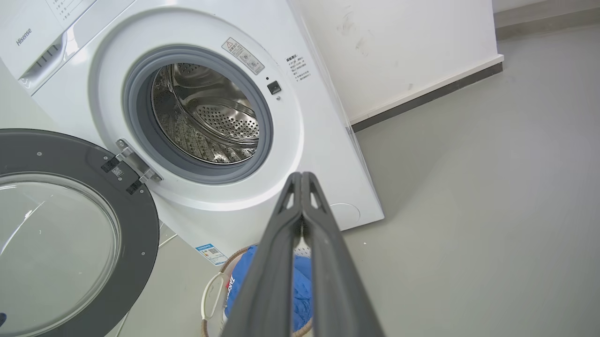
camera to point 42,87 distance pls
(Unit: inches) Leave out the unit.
18.5
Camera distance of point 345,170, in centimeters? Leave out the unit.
55.5
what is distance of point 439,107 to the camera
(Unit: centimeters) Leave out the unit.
98.1
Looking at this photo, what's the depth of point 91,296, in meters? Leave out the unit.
0.469
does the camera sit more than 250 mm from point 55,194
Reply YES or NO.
YES
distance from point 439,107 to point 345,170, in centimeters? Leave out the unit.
70.1
